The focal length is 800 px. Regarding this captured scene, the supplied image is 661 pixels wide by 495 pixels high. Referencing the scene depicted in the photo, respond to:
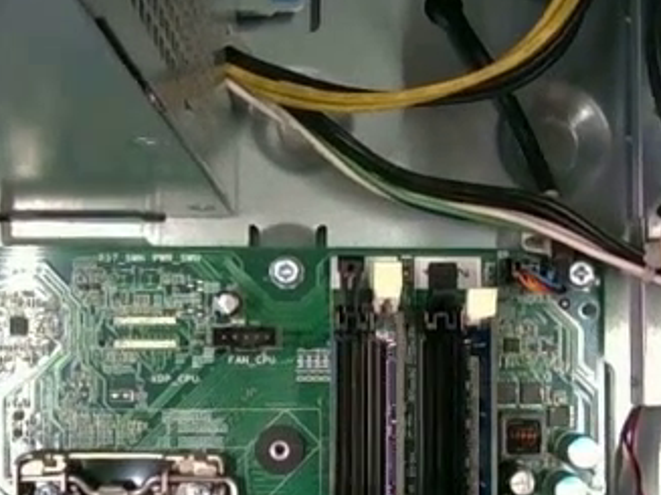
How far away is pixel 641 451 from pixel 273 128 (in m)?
0.13

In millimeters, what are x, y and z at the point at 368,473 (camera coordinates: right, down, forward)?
(9, 52, 179)

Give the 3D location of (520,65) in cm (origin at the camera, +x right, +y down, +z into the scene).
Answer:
(3.8, -3.6, 16.1)

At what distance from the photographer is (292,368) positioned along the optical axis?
194 millimetres

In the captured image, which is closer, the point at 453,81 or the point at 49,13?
the point at 49,13

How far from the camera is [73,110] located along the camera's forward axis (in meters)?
0.12

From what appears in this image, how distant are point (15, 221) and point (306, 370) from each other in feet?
0.27

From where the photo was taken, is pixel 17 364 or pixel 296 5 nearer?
pixel 17 364

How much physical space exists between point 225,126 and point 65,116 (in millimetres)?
72

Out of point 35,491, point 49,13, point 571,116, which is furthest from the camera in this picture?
point 571,116

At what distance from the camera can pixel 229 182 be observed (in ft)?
0.64

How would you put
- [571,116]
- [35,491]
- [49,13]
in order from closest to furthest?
[49,13] < [35,491] < [571,116]

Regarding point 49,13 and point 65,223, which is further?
point 65,223

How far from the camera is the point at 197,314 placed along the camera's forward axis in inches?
7.71

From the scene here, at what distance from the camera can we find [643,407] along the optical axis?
0.20 meters

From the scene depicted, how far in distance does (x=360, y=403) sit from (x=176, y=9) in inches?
3.86

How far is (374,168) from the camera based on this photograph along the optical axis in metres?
0.19

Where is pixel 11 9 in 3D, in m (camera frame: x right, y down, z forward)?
(-0.031, -0.023, 0.082)

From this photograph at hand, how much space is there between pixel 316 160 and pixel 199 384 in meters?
0.07

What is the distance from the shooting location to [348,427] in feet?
0.61

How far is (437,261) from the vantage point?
18.2 centimetres

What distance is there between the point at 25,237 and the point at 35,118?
9.0cm

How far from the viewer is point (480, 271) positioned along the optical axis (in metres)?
0.20
